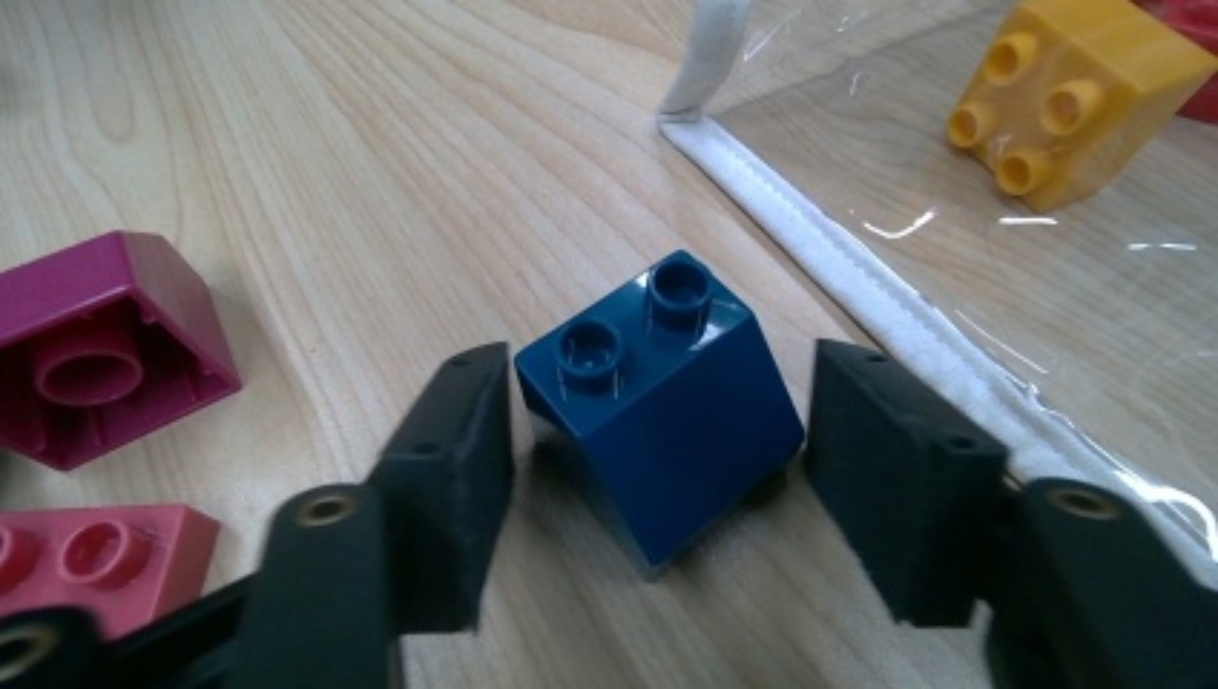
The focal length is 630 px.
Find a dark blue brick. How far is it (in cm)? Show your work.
Location: (665, 420)
Opposite edges: (586, 312), (739, 494)
Size in the image = √((739 − 586)² + (494 − 312)²) = 238 px
Physical size ≈ 3.2 cm
Distance = focal length × physical size / size in the image = 630 × 3.2 / 238 = 8.5 cm
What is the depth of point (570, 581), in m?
0.098
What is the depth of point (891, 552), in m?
0.071
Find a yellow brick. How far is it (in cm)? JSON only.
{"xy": [1090, 76], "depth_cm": 11.5}
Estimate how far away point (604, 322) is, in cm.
7.8
